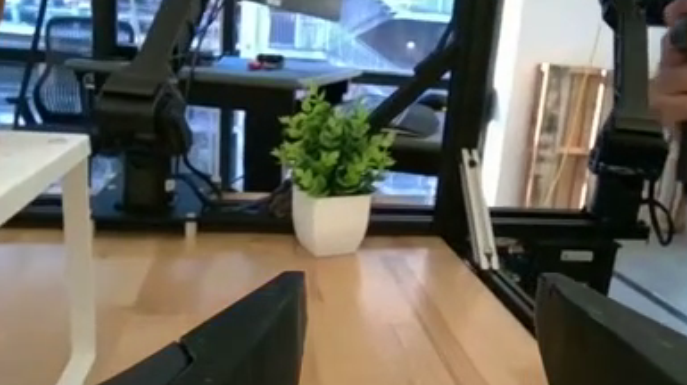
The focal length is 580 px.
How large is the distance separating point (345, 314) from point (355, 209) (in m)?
0.145

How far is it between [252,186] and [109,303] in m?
0.587

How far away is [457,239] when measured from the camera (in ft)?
2.281

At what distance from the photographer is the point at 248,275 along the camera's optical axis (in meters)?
0.562

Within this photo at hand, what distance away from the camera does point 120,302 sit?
486 mm

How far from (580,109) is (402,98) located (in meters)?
2.936

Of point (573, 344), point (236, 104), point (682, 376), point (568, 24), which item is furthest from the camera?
point (568, 24)

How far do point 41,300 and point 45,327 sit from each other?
4.8cm

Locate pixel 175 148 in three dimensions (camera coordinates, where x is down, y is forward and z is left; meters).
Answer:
(-0.049, 0.652, 0.186)

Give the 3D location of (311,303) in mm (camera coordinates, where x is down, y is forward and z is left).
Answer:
(99, 511, 28)

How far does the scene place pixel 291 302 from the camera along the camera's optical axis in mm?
91

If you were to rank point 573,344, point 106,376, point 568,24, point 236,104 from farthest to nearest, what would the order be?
point 568,24
point 236,104
point 106,376
point 573,344

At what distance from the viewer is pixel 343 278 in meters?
0.570

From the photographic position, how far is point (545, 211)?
79.6 cm

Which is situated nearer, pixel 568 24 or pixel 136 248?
pixel 136 248

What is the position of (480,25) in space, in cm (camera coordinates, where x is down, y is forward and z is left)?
(-19.4, 66.7, -16.0)

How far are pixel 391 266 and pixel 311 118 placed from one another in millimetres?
178

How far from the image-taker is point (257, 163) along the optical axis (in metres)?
1.052

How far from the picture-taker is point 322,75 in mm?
1216

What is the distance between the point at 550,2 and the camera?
10.194 ft

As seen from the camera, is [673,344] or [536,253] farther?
[536,253]

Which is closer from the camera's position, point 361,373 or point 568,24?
point 361,373

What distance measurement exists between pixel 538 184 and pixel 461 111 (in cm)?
293.3
